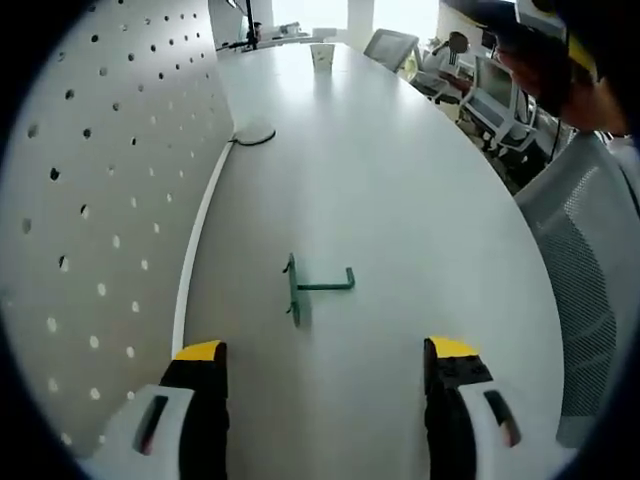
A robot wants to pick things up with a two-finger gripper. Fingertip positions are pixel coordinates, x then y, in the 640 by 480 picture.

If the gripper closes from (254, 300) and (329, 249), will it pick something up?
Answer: Yes

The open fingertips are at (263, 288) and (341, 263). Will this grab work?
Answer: Yes

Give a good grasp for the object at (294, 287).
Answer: [[255, 307], [343, 257]]

